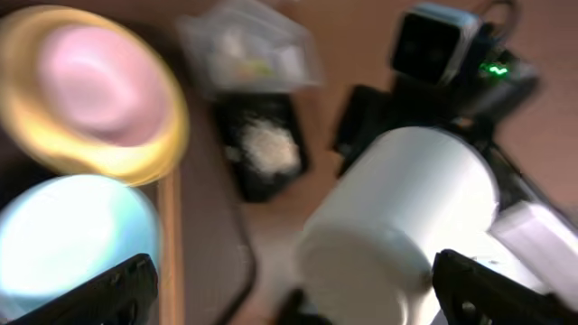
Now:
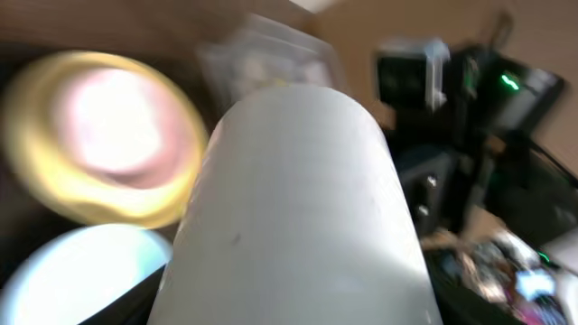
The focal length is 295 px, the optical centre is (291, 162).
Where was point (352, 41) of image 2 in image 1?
[327, 29]
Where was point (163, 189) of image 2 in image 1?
[140, 150]
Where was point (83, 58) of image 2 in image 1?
[67, 14]
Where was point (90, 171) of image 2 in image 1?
[71, 125]
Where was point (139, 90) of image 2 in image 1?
[120, 53]
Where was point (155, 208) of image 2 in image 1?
[133, 167]
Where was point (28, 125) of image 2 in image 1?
[9, 72]
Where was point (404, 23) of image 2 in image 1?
[376, 17]
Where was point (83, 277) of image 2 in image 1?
[63, 224]
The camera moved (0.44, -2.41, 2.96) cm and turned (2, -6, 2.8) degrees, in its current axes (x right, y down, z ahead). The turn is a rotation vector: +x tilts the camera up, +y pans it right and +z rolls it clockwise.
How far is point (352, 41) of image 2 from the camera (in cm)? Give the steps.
In image 1: (327, 29)
Lens distortion: small
Corrected for the turn = (327, 29) rotated by (-2, 6, -2.8) degrees = (352, 37)
Disparity in y = 37 − 41 = -4 px, too small to triangulate
Depth ≈ 89.6 cm
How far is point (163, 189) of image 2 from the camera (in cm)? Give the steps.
In image 1: (140, 150)
Lens distortion: small
Corrected for the turn = (140, 150) rotated by (-2, 6, -2.8) degrees = (177, 167)
Disparity in y = 167 − 189 = -22 px
Pixels from centre = 167 − 162 = 5 px
Depth = (focal length × move down − pixels from centre × move ahead) / disparity = (295 × (-2.41) − 5 × 2.96) / (-22) = (-710.95 − 14.8) / (-22) = -725.75 / (-22) = 33.0 cm
